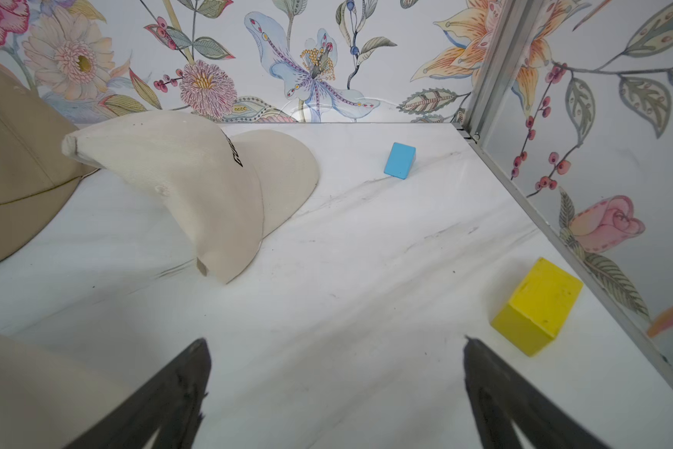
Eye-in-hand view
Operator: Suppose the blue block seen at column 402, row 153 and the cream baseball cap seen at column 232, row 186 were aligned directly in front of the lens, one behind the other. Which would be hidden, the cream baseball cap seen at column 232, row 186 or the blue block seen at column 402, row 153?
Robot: the blue block
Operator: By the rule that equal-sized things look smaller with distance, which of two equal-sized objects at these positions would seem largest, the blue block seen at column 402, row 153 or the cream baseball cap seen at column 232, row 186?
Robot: the cream baseball cap
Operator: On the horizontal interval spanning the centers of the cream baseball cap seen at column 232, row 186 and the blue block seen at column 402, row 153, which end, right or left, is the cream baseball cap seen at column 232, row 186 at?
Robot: left
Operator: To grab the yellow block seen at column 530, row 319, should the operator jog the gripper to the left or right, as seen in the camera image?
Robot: right
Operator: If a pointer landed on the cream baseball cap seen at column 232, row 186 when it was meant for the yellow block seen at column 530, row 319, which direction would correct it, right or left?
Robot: right
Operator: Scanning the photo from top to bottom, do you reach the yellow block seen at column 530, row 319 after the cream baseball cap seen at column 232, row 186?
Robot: yes
